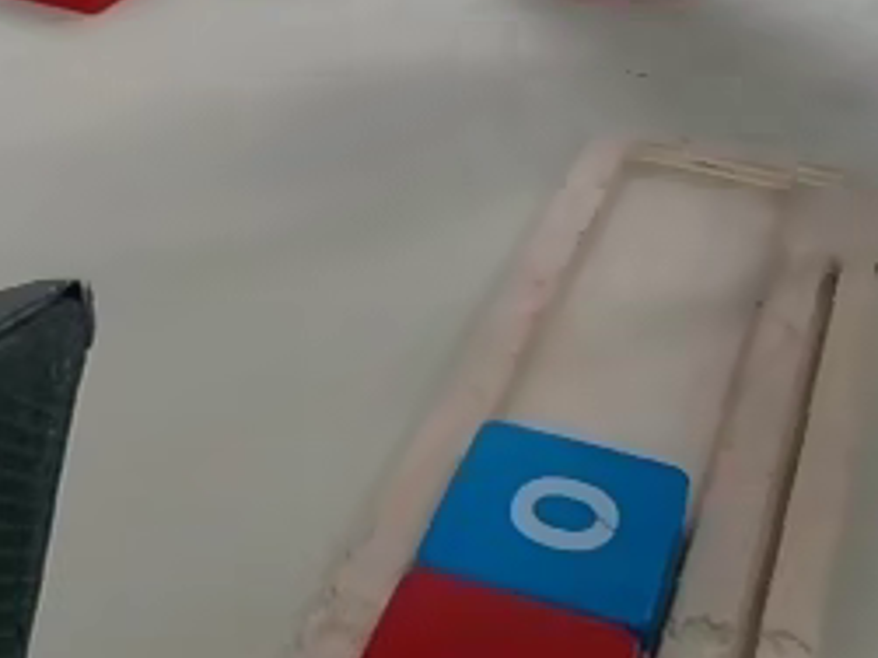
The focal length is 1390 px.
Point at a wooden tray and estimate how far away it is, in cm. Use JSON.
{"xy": [690, 299], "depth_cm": 25.1}
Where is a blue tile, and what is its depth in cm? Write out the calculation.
Position in the image: (568, 523)
Edges: (453, 481), (676, 564)
Apparent span = √((676 - 453)² + (564 - 481)²) = 238 px
True span ≈ 3.2 cm
Distance = focal length × true span / apparent span = 1390 × 3.2 / 238 = 18.7 cm
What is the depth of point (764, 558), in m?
0.191
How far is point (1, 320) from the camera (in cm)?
8.9
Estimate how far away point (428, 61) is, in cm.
33.3
